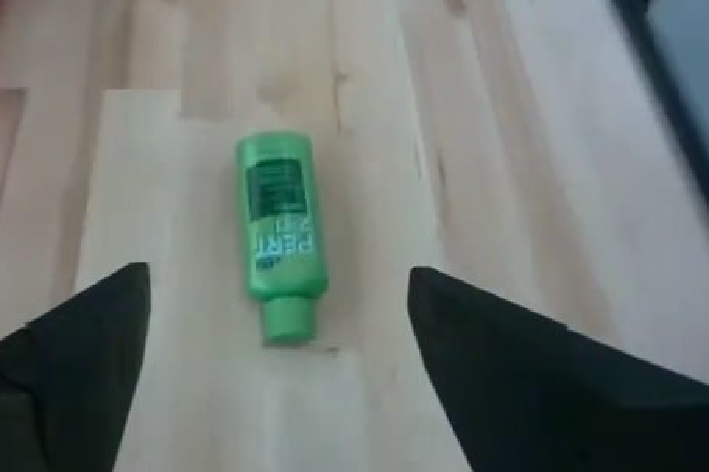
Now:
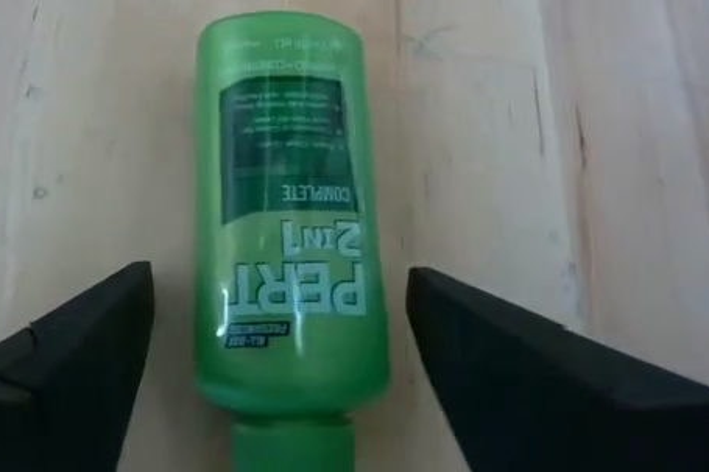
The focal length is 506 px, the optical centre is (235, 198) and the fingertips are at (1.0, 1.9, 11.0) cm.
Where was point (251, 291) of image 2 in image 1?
[264, 246]
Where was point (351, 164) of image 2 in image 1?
[304, 193]
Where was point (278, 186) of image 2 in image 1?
[272, 205]
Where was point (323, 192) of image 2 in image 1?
[290, 206]
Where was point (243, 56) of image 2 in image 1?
[256, 153]
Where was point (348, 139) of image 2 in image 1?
[303, 183]
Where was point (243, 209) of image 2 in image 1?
[259, 215]
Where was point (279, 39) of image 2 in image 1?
[271, 144]
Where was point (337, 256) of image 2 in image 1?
[298, 231]
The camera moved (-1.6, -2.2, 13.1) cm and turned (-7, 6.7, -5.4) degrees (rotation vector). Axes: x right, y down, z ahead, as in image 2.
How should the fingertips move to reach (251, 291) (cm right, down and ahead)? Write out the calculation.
Match in image 1: (264, 246)
Lens distortion: small
Without the rotation = (264, 246) rotated by (7, -6.7, 5.4) degrees = (203, 184)
Disparity in y = 184 - 291 = -107 px
Pixels from centre = 184 - 198 = -14 px
Depth = (focal length · move down - pixels from centre · move ahead) / disparity = (506 · (-2.2) - (-14) · 13.1) / (-107) = (-1113.2 - (-183.4)) / (-107) = -929.8 / (-107) = 8.7 cm
Right of the camera = (x - centre x) · depth / focal length = (251 - 235) · 8.7 / 506 = 0.3 cm
Down from the camera = (y - centre y) · depth / focal length = (291 - 198) · 8.7 / 506 = 1.6 cm
From the fingertips = (right, down, depth) - fingertips = (0.3, 1.6, 8.7) - (1.0, 1.9, 11.0) = (-0.7, -0.3, -2.3) cm
Is that point where the fingertips would close? maybe
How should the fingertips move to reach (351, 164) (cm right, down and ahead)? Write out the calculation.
Match in image 1: (304, 193)
Lens distortion: small
Without the rotation = (304, 193) rotated by (7, -6.7, 5.4) degrees = (248, 135)
Disparity in x = 248 - 351 = -103 px
Pixels from centre = 248 - 235 = 13 px
Depth = (focal length · move right - pixels from centre · move ahead) / disparity = (506 · (-1.6) - 13 · 13.1) / (-103) = (-809.6 - 170.3) / (-103) = -979.9 / (-103) = 9.5 cm
Right of the camera = (x - centre x) · depth / focal length = (351 - 235) · 9.5 / 506 = 2.2 cm
Down from the camera = (y - centre y) · depth / focal length = (164 - 198) · 9.5 / 506 = -0.6 cm
From the fingertips = (right, down, depth) - fingertips = (2.2, -0.6, 9.5) - (1.0, 1.9, 11.0) = (1.2, -2.5, -1.5) cm
Is that point where the fingertips would close? no
